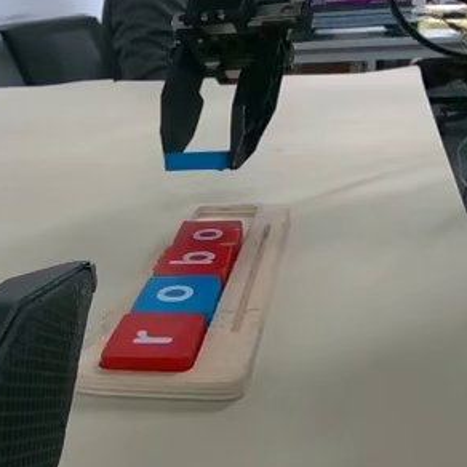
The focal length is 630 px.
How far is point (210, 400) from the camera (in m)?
0.198
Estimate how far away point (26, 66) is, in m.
0.928
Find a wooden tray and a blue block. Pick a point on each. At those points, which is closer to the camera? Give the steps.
Wooden tray: pixel (219, 376), depth: about 19.9 cm
Blue block: pixel (165, 293), depth: about 24.3 cm
Comparison: 19.9 < 24.3
Answer: wooden tray
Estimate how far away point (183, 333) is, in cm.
21.6
